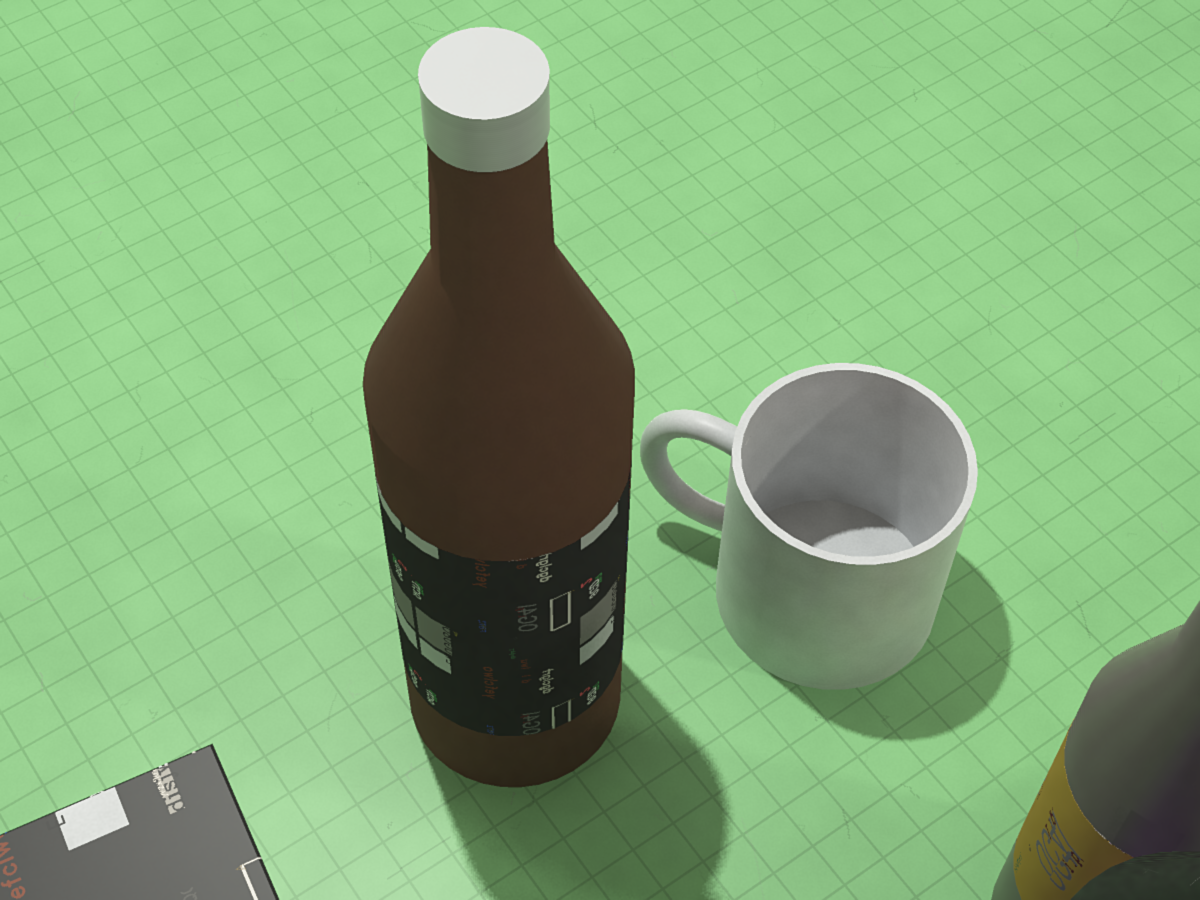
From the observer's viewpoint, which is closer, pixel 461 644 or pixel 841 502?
pixel 461 644

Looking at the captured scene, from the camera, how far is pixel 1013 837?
646 millimetres

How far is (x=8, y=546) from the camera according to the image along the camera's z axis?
708 millimetres

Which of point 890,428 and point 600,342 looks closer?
point 600,342

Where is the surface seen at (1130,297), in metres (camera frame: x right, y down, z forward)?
(0.222, -0.064, 0.785)

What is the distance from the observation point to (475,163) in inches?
17.02

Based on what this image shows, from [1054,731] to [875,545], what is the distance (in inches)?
3.74

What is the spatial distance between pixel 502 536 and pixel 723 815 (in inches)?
7.02

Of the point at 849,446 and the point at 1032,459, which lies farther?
the point at 1032,459

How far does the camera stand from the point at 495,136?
1.396 feet

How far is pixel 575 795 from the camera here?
2.141 feet

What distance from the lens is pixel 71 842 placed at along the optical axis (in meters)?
0.418

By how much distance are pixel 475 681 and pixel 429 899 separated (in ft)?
0.290

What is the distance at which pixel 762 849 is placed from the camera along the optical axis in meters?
0.642

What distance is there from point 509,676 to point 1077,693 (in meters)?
0.221

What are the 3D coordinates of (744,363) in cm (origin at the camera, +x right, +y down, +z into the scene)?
(5.9, -3.5, 76.2)

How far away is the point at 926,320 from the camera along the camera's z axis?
0.776m
